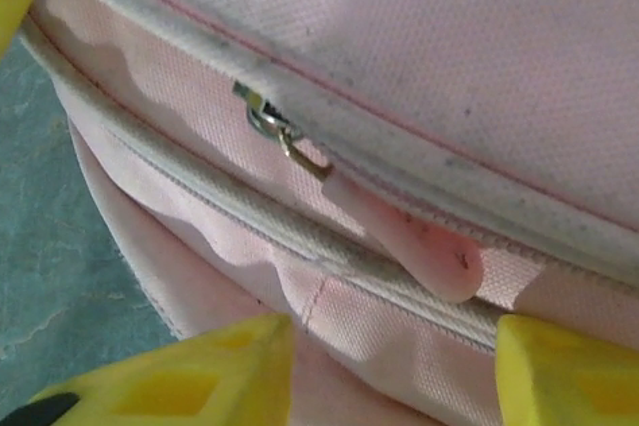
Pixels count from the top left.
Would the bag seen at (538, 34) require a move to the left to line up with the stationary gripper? yes
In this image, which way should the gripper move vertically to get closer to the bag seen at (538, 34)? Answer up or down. up
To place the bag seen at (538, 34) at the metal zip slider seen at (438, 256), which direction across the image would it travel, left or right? left
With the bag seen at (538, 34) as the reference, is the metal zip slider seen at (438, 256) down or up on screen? down
